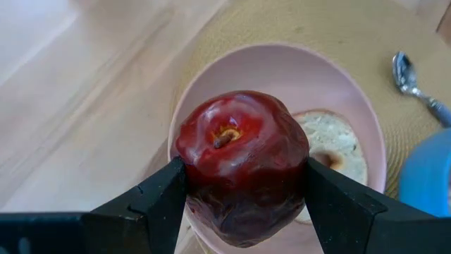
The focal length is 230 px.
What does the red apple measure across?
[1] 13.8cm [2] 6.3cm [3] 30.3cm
[2] 6.3cm
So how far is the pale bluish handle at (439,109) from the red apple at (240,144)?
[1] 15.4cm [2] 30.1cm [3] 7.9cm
[2] 30.1cm
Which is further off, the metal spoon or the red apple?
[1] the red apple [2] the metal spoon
[2] the metal spoon
